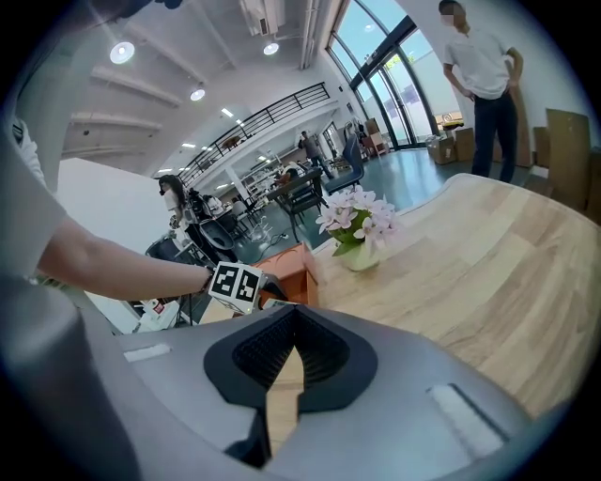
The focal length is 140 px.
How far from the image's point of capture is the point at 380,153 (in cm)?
352.2

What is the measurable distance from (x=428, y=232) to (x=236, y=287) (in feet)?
1.586

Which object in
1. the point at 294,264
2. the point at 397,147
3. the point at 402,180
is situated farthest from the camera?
the point at 397,147

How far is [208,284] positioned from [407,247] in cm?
48.2

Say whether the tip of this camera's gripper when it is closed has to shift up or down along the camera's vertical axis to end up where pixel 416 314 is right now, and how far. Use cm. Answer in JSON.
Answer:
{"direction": "down", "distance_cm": 8.4}

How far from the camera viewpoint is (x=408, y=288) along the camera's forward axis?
0.241m

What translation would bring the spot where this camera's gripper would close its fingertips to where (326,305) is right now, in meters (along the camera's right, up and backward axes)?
(0.070, -0.110, -0.210)

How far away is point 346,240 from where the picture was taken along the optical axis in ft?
0.999

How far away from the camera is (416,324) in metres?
0.180

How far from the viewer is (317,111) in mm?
4297

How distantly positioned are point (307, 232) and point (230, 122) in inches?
260.23

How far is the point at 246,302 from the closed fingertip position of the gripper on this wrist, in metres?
0.168

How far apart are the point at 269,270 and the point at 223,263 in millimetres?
202

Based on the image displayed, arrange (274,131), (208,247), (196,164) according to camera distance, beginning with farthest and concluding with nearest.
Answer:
(196,164) > (274,131) > (208,247)

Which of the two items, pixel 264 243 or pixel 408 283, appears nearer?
pixel 408 283

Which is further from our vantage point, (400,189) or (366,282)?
(400,189)

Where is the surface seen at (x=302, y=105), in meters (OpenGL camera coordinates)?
(0.124, 5.046, -4.322)

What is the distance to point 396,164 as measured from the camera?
240.2cm

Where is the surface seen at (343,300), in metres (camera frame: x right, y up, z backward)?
(0.100, -0.145, -0.306)

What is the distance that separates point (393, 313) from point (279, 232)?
2.091 m

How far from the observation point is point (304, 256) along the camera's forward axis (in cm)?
41.2

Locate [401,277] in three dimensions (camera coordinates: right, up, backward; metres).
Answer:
(0.225, -0.089, -0.270)

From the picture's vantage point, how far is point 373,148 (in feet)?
11.557

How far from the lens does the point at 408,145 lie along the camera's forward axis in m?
2.789

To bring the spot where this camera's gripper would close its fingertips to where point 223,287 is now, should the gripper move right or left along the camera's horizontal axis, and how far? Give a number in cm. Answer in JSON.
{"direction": "left", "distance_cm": 12.6}

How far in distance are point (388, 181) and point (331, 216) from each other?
2191 millimetres
